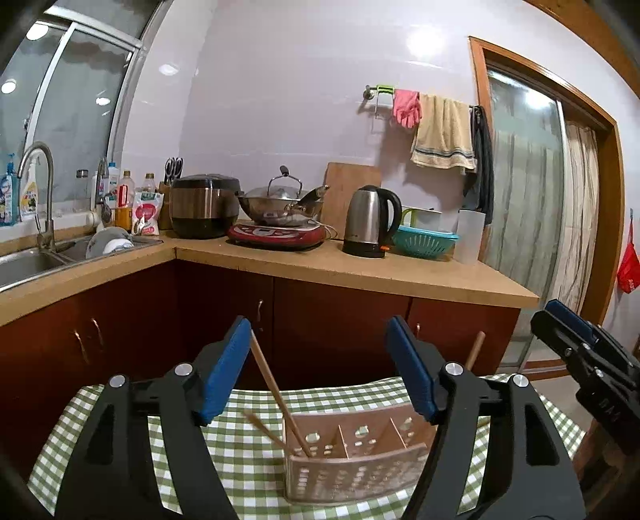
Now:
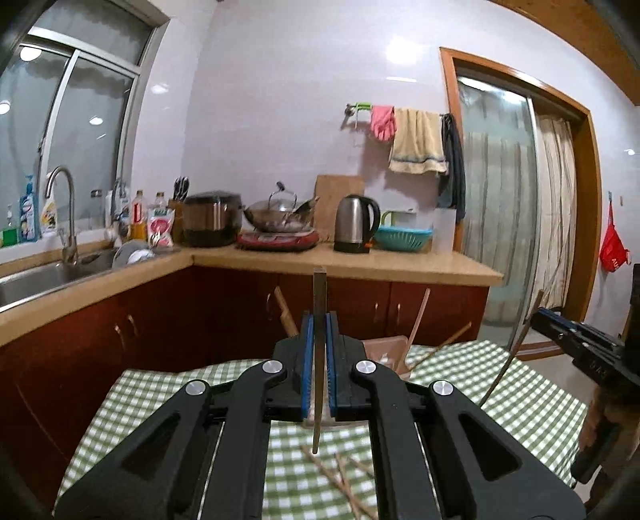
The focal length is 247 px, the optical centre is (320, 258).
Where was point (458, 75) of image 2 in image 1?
[488, 68]
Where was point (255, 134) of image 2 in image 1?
[261, 114]
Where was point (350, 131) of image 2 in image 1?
[368, 116]
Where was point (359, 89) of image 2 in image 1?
[379, 71]
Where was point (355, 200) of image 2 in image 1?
[372, 193]
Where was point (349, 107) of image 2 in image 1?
[368, 89]
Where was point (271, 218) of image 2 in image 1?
[270, 208]
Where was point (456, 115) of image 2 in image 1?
[486, 108]
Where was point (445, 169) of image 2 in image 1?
[473, 166]
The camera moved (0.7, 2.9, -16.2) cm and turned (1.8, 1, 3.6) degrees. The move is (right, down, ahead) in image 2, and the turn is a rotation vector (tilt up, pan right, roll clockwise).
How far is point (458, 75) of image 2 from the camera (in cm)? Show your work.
Match in image 1: (488, 68)
Lens distortion: too large to triangulate
Depth by eye ≈ 113.1 cm
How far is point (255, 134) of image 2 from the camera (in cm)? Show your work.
Match in image 1: (261, 114)
Lens distortion: too large to triangulate
Depth by eye ≈ 130.7 cm
